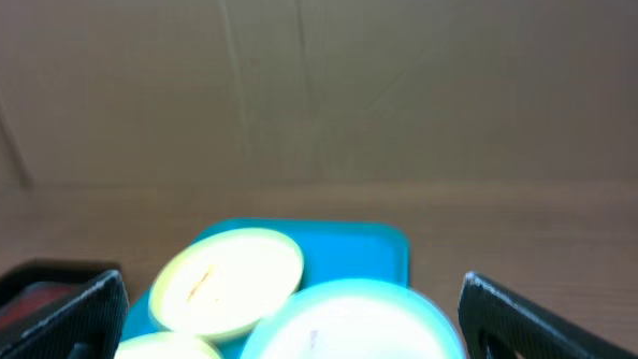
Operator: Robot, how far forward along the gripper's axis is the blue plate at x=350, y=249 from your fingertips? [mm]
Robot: 303 mm
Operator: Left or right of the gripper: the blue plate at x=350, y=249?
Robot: Right
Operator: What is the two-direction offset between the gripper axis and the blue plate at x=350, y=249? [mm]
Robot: Right: 77 mm and down: 225 mm
